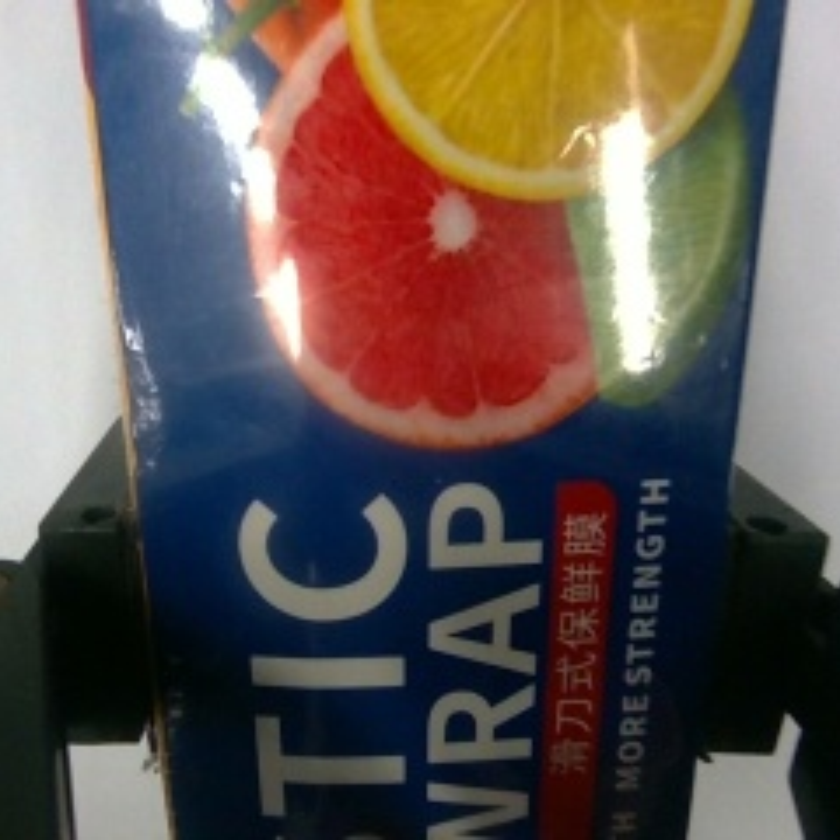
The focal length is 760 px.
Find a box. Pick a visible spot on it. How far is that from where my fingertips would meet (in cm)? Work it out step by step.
Where the fingertips would meet: at (377, 463), depth ≈ 11.2 cm
Box: at (435, 190), depth ≈ 5.2 cm
Forward = object depth - fingertip depth = 5.2 - 11.2 = -6.0 cm
Right of the fingertips ≈ -0.1 cm
Down from the fingertips ≈ -2.2 cm
Distance = √(forward² + right² + down²) = √((-6.0)² + (-0.1)² + (-2.2)²) = 6.4 cm
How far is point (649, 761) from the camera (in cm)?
6.6
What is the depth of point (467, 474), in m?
0.058
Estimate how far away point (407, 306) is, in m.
0.054
